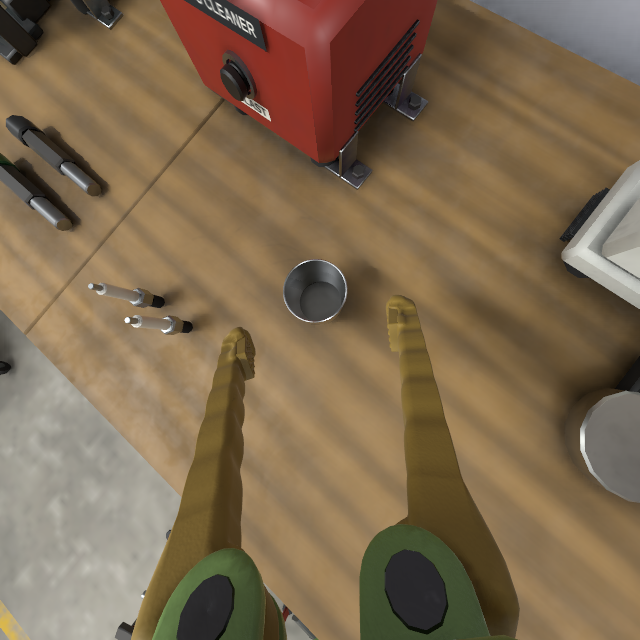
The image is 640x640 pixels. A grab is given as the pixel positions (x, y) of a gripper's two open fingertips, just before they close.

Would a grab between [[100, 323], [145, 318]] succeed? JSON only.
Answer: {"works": false, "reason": "misses"}

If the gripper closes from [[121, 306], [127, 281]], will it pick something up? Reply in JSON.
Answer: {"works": true}

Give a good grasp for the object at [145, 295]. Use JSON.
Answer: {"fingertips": [[107, 302], [138, 287]]}

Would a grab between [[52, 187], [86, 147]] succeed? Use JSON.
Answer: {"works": true}

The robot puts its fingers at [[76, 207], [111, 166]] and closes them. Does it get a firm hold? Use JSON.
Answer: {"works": false, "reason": "off_balance"}

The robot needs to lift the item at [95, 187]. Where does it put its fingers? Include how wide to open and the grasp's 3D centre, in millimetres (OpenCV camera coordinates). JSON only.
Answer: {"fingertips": [[51, 174], [73, 148]], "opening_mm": 47, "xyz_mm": [-354, -218, 328]}

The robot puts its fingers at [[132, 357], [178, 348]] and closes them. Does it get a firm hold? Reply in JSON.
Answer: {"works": false, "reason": "misses"}

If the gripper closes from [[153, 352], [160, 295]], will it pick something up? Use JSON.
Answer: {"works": true}

